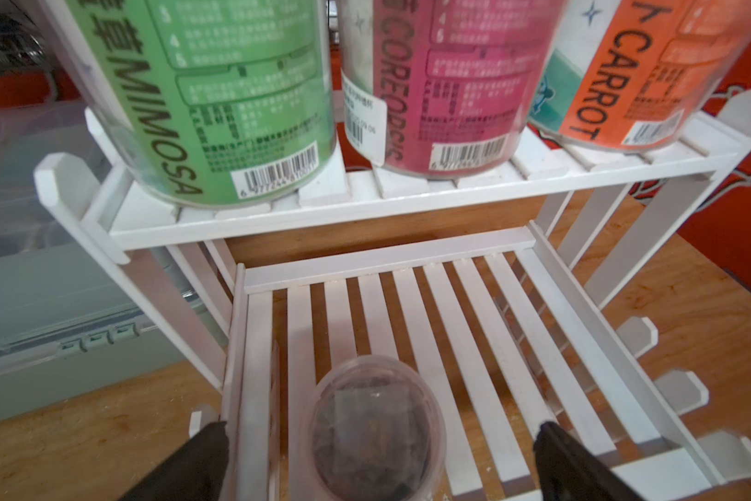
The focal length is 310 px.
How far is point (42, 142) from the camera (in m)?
0.260
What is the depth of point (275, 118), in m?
0.098
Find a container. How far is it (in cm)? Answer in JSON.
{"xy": [444, 59], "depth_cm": 9.6}
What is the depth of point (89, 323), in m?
0.264
